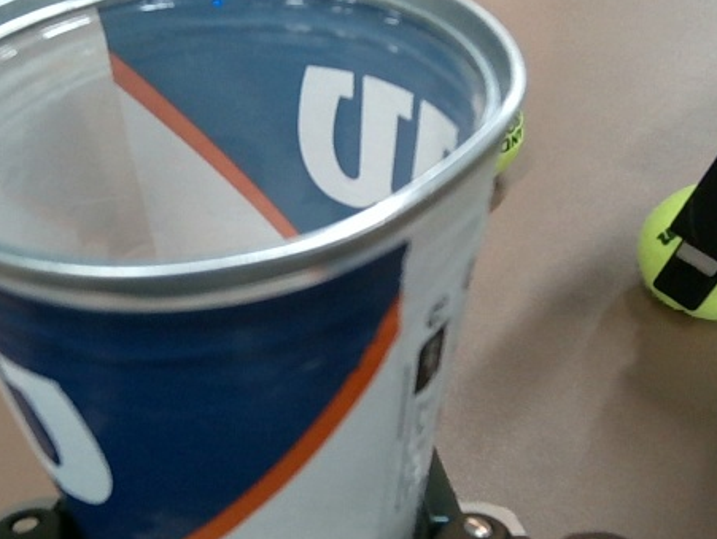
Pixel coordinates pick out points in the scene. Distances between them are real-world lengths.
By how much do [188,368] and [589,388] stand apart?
255 mm

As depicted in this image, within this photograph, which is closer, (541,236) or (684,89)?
(541,236)

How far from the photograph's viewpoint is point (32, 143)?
107mm

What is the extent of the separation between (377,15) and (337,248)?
0.065 metres

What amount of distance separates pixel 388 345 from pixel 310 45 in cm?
6.8

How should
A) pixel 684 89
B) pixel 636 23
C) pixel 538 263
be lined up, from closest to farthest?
pixel 538 263
pixel 684 89
pixel 636 23

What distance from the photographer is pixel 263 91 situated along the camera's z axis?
0.123 m

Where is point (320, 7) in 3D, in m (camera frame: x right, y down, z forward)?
(-0.007, -0.049, 0.114)

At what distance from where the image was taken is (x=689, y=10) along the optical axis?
57.5 centimetres

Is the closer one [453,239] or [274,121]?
[453,239]

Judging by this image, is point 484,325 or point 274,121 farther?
point 484,325

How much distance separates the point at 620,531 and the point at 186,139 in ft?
0.709

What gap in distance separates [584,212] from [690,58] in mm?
237

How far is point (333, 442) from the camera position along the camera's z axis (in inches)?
3.24

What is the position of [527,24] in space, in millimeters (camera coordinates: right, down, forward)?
(146, -214, 543)

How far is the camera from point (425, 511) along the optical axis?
12.4 cm

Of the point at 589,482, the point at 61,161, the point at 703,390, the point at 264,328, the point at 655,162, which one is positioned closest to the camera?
the point at 264,328

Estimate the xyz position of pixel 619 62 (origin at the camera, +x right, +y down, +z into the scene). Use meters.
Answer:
(0.206, -0.164, 0.500)

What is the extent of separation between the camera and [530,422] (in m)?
0.272

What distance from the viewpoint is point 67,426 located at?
0.244ft

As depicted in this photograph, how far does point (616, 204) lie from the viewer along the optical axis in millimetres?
377

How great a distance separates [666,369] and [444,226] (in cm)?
26.4

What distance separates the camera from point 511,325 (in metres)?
0.309
